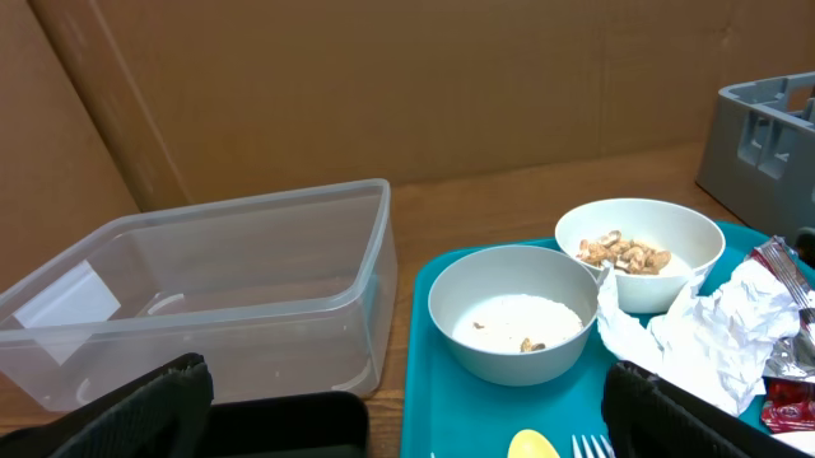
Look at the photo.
Advance the TCP 20 cm along its approach direction: would it remain short of the white napkin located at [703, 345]? Answer yes or no.
=> no
Give me the side offset to the white sticker, measured from the fingertips. No need to be exact.
=> left: 32 cm
left/right distance from the fingertips to the white napkin
No need to be exact.
=> right: 18 cm
